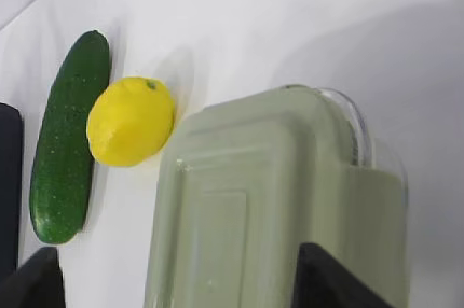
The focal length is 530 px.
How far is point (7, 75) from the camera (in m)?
0.69
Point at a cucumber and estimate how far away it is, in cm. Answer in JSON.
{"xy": [63, 163], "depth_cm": 39.4}
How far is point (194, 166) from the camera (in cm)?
20.5
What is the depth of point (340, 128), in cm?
15.8
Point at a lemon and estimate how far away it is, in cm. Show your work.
Location: (132, 114)
Opposite edges: (130, 78), (130, 165)
Size in pixels = 165 - 78 = 87 px
True size: about 5.4 cm
Depth = focal length * true size / size in pixels = 530 * 5.4 / 87 = 32.9 cm
